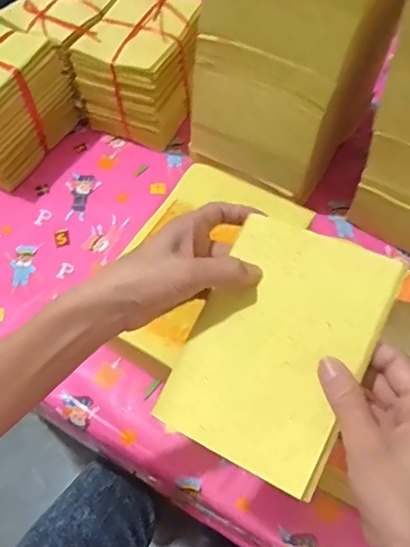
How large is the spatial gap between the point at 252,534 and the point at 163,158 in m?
0.471

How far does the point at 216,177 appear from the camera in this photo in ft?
1.898

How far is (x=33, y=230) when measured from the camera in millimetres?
634

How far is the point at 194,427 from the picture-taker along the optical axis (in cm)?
32.8

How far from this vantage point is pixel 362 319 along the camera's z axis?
12.77 inches

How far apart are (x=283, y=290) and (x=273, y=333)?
0.031 m

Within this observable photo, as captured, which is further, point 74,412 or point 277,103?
point 277,103

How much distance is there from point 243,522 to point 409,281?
0.292m

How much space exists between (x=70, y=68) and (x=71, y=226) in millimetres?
210

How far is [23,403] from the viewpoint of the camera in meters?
0.343

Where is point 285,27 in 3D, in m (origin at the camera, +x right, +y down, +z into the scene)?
(0.080, -0.246, 0.506)

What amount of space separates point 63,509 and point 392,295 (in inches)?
19.58

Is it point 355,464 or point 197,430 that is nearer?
point 355,464

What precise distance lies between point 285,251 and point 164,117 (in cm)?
37.6

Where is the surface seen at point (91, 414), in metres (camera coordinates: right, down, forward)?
(-0.114, 0.143, 0.504)

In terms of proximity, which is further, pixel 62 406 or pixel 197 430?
pixel 62 406

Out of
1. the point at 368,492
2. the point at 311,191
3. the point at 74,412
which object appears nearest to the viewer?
the point at 368,492

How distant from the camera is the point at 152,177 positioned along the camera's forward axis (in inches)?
26.68

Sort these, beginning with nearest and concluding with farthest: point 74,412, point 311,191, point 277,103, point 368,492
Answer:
point 368,492
point 74,412
point 277,103
point 311,191

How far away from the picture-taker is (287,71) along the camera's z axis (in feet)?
1.753

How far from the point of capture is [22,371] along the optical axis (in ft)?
1.084

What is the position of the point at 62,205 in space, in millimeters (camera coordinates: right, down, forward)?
(-187, -89, 654)

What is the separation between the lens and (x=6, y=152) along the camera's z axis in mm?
631
